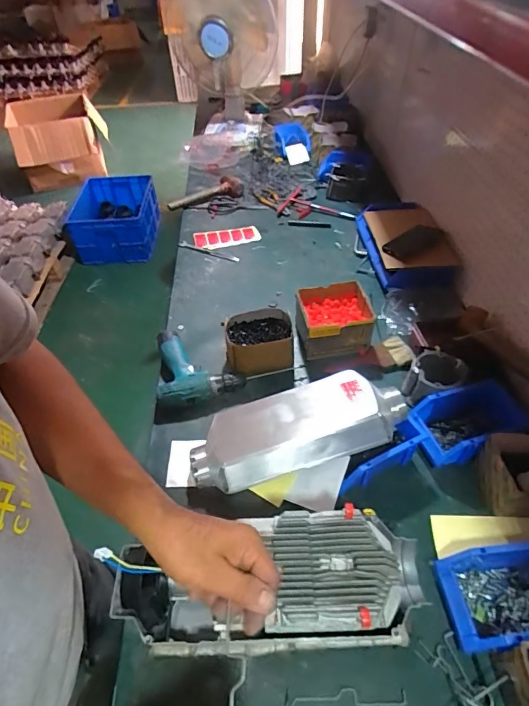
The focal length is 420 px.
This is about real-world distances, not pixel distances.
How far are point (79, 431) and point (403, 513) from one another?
55.4 cm

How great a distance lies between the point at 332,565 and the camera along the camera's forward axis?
0.500 m

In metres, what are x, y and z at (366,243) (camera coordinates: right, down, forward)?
(0.288, -0.309, 1.182)

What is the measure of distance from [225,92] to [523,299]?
1596 mm

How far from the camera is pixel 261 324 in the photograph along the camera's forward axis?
0.942 metres

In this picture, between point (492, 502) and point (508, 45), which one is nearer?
point (508, 45)

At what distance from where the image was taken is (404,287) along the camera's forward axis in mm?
1051

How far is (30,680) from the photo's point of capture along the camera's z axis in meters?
0.288

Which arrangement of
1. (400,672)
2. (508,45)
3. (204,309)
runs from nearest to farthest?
1. (508,45)
2. (400,672)
3. (204,309)

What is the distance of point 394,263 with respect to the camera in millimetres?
1042

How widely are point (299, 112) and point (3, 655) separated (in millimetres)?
1987

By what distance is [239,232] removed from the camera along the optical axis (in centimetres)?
131.6

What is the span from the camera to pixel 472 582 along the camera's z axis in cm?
62.8

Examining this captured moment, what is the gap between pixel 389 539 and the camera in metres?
0.553

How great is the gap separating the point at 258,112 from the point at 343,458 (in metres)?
1.823

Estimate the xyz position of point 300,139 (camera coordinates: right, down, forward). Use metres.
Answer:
(0.153, -0.900, 1.766)

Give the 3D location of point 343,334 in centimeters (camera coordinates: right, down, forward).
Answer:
(17.3, -4.0, 91.9)

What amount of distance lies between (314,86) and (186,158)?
3.527 feet

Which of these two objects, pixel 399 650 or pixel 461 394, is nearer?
pixel 399 650

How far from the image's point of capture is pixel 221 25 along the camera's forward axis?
1.470 meters

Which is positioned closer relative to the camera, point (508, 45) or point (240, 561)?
point (240, 561)

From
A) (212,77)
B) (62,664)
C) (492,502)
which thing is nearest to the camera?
(62,664)

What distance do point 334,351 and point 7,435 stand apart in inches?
29.24
